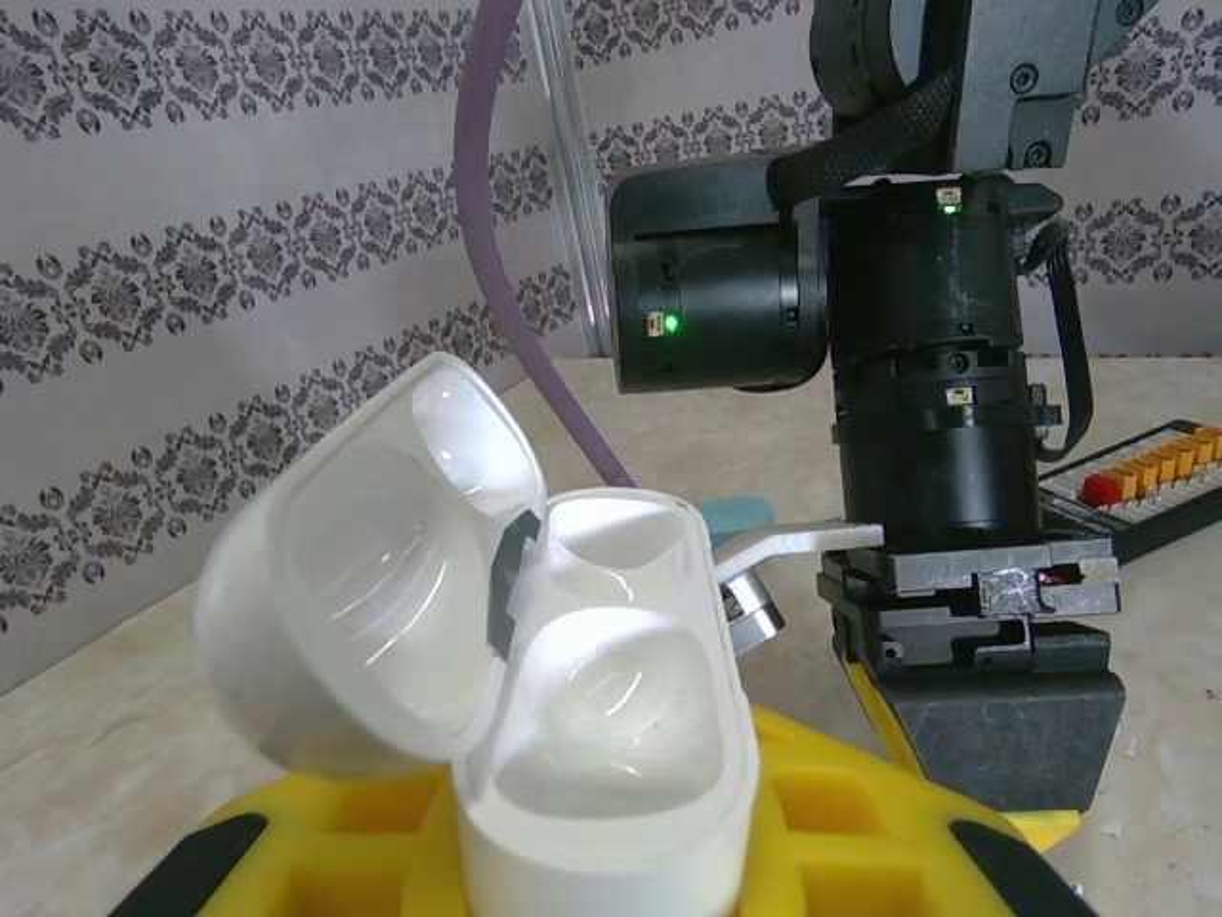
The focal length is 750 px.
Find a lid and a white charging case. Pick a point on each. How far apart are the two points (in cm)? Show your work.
Lid: at (354, 629), depth ≈ 5.5 cm
White charging case: at (409, 612), depth ≈ 6.1 cm
Gap across the image ≈ 0.2 cm
Depth gap = 6.1 − 5.5 = 0.6 cm
Distance = √(gap across the image² + depth gap²) = √(0.2² + 0.6²) = 0.6 cm
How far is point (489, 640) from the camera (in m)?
0.07
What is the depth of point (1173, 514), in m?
0.37
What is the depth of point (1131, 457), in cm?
42.1
